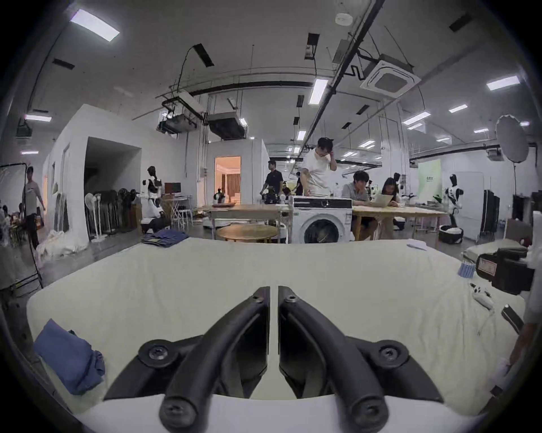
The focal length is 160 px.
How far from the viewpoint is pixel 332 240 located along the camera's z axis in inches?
60.46

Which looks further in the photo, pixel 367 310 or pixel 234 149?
pixel 234 149

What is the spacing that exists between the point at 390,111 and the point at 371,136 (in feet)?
5.573

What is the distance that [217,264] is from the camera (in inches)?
26.11

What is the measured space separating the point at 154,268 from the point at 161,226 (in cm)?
317.5

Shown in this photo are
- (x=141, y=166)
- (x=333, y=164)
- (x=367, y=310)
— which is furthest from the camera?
(x=141, y=166)

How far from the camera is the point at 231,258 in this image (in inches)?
29.28

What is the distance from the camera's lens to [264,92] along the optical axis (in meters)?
5.351

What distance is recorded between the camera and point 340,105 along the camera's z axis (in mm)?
5914

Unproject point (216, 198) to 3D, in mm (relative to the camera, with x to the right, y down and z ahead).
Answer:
(-1242, -424, 3486)

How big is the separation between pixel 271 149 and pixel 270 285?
8.548 m

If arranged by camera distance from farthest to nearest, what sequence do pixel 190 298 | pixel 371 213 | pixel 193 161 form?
pixel 193 161
pixel 371 213
pixel 190 298

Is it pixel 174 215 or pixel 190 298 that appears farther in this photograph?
pixel 174 215

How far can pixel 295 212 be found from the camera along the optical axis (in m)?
1.451

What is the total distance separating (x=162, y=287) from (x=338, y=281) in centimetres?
62.1

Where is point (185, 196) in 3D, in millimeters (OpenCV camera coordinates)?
(-3097, -744, 5221)

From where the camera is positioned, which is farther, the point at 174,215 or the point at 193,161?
the point at 193,161

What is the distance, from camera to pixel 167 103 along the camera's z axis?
3299 mm

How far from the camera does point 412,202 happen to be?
3334mm

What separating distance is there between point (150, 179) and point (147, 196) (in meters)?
0.434

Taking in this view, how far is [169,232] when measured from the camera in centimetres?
98.1

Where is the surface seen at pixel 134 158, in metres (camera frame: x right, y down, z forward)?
(-4.159, -1.802, 3.518)

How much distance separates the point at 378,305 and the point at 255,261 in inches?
21.28
